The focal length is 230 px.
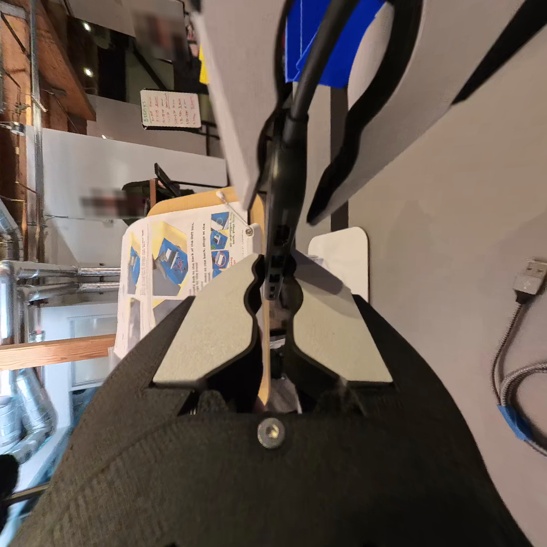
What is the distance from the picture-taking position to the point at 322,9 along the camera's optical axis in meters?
0.37

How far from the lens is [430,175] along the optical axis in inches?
10.35

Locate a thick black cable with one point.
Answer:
[302, 89]

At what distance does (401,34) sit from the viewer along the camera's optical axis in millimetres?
61

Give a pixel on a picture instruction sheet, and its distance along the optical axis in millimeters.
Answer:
(177, 260), 373 millimeters

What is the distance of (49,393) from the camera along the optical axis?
9.944ft

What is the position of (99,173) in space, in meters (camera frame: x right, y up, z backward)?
(-2.854, 1.641, -3.772)

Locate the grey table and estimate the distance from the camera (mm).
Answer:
(444, 192), 250 mm

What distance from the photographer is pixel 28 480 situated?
7.533 ft

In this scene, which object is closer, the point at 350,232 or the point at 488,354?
the point at 488,354

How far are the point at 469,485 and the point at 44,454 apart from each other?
4.20 meters

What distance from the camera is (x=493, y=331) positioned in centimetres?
21.4

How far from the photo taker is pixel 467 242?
23.1 cm

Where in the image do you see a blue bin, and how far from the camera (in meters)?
(341, 61), 0.332 meters

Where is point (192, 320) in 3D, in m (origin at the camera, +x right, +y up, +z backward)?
(-0.029, -0.017, -0.082)

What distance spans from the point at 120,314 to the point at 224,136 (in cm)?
56.3

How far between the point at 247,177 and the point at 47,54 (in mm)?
6919

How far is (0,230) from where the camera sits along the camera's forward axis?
2421 millimetres

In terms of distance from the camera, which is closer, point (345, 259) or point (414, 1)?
point (414, 1)

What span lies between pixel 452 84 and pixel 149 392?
117mm

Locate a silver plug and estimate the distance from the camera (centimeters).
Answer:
(530, 281), 18.8 centimeters

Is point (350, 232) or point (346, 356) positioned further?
point (350, 232)

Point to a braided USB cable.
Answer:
[499, 353]
